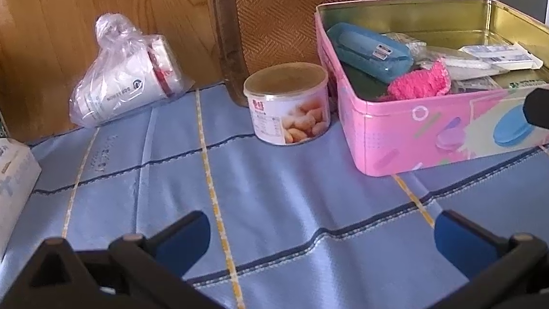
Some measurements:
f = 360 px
Is the breadth of the small can smaller than 0.039 m?
no
How far does the blue case lie from the point of view of this shot? (Unit: metres)
0.431 m
The pink tin or the pink knitted cloth, which one's closer?
the pink tin
What's the camera depth reading for the cloth-covered table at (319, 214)? (Unit: metres)
0.269 m
